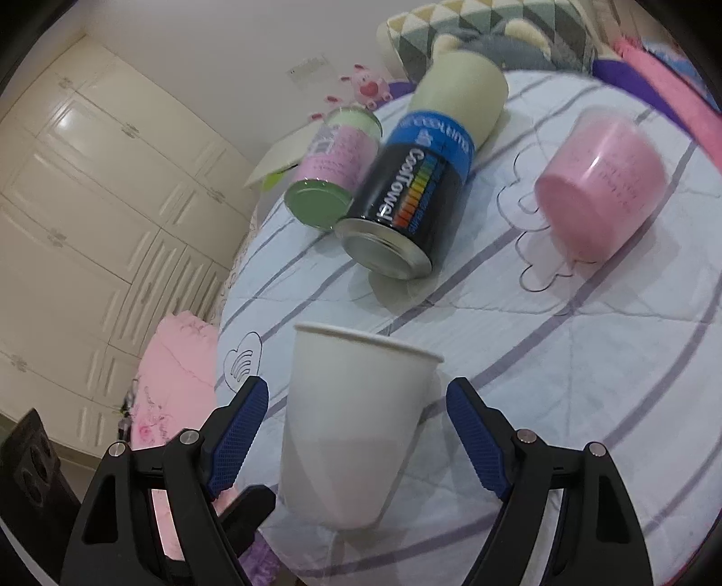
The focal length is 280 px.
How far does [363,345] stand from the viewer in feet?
0.32

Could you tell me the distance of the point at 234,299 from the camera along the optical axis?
30.3 cm

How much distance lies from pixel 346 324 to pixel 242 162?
79.22 inches

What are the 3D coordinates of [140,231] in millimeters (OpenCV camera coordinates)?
(-1294, -462, 1253)

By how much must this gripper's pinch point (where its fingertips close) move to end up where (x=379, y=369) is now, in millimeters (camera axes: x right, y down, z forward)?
(7, -14, -30)

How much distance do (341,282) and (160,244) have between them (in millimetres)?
1703

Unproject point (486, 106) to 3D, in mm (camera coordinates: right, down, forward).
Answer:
(105, -163, 162)

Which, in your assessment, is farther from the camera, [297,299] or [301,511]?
[297,299]

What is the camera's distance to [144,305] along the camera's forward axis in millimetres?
1327

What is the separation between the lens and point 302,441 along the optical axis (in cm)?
10.2

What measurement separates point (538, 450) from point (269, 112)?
1780 millimetres

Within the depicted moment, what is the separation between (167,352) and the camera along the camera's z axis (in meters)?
0.88

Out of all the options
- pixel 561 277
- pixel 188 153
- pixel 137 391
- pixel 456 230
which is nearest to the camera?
pixel 561 277

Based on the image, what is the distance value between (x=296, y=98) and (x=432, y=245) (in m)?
1.50

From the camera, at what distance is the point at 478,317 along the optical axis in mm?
142

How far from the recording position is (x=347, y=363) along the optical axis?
99 millimetres

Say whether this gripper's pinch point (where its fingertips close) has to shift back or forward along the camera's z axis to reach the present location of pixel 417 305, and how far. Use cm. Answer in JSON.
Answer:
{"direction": "forward", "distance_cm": 3.9}

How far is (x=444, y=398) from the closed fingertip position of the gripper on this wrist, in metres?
0.05

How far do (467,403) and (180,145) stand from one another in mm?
2029

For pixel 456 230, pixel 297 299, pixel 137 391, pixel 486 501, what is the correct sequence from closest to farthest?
pixel 486 501
pixel 456 230
pixel 297 299
pixel 137 391

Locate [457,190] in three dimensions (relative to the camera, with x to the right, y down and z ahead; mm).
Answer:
(65, -75, 158)

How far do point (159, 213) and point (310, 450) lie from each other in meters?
1.83

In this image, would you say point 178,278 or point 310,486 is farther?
point 178,278

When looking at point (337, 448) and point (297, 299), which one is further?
point (297, 299)

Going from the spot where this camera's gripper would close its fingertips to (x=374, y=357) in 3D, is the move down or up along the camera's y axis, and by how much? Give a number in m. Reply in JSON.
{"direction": "up", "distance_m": 0.019}

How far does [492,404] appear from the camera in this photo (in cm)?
11.8

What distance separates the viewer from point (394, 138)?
15.9cm
